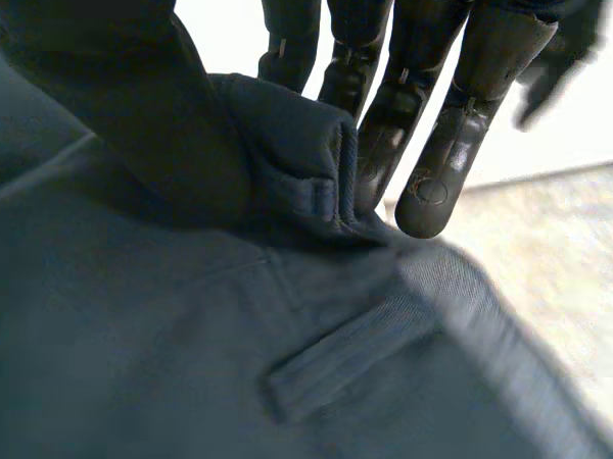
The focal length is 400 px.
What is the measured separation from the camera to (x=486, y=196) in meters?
0.818

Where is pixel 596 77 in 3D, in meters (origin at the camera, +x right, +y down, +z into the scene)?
(0.469, -0.248, 0.652)

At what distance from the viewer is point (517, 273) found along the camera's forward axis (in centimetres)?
68.4

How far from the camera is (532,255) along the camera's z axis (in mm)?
694

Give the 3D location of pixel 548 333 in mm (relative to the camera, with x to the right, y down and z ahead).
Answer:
(360, 155, 603)

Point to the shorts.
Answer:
(181, 372)

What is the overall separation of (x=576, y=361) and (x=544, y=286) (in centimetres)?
12.9

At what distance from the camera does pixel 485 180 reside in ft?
2.711

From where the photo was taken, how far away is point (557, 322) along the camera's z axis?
0.606 meters

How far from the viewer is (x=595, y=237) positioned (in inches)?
26.39

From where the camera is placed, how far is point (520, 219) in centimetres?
75.1

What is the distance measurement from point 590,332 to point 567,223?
0.682ft

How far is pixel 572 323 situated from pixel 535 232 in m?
0.184

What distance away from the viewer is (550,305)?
62.7 centimetres
